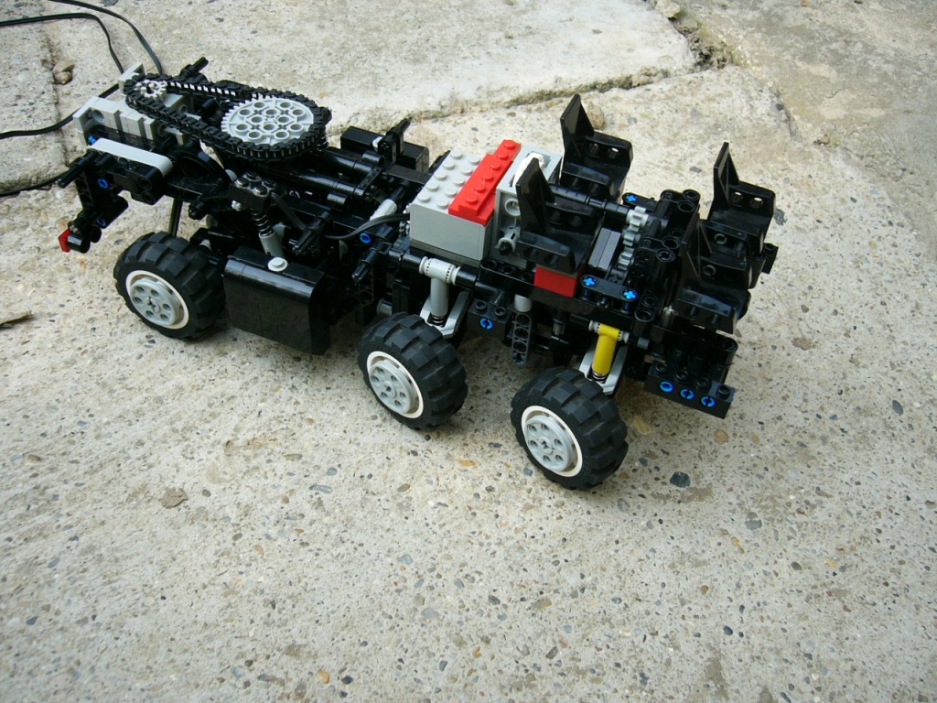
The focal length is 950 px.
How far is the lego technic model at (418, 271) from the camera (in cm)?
40.8
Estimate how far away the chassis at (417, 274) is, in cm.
40.8
